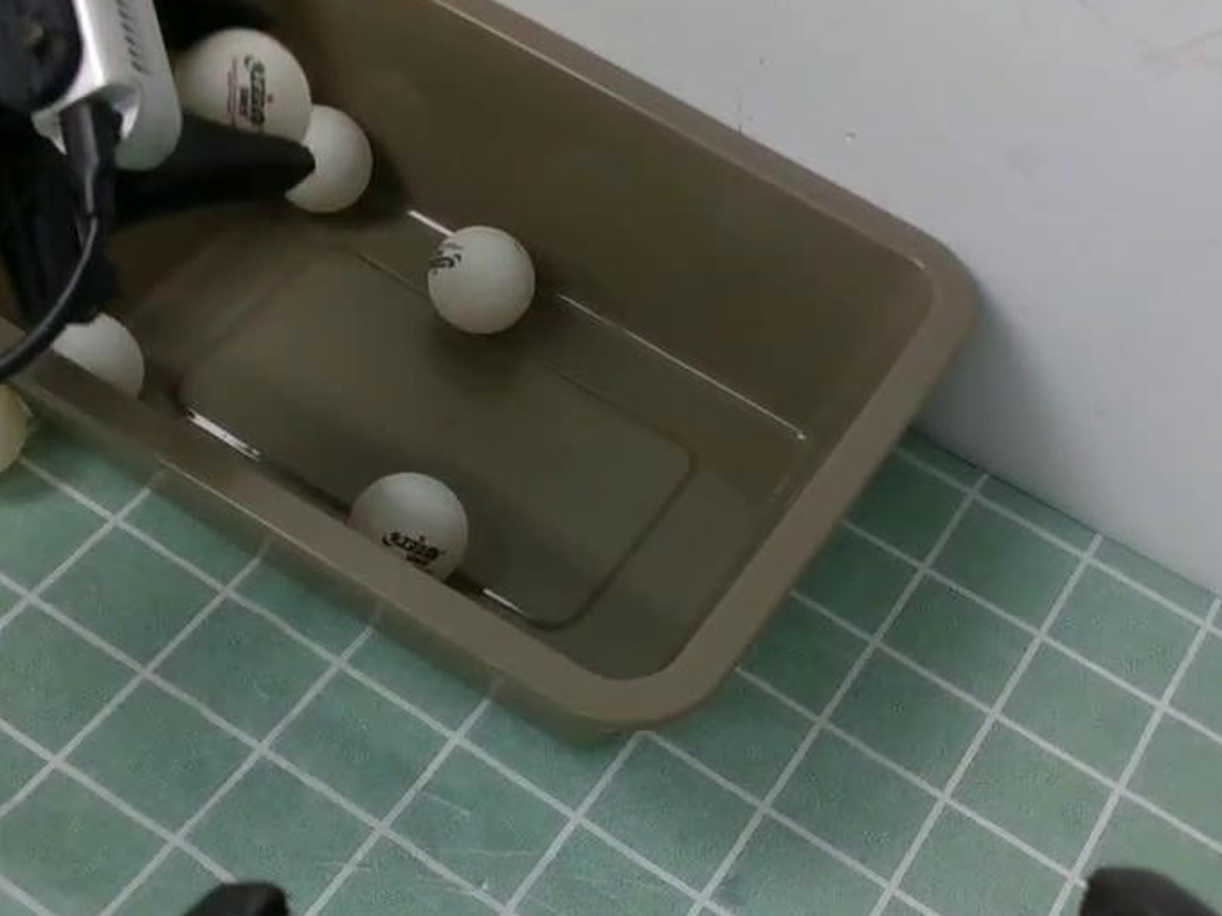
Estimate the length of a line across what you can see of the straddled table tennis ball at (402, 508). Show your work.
Real size ≈ 3.7 cm
Endpoints: (367, 488), (467, 546)
Size in the image = √((467 − 367)² + (546 − 488)²) = 116 px
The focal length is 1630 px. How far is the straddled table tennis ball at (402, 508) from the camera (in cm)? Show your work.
Depth = focal length × real size / size in the image = 1630 × 3.7 / 116 = 52.0 cm
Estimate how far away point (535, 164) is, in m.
0.61
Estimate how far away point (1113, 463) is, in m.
0.59
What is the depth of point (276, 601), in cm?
55.3
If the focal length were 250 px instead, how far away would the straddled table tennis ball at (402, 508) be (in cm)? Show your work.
Depth = focal length × real size / size in the image = 250 × 3.7 / 116 = 8.0 cm
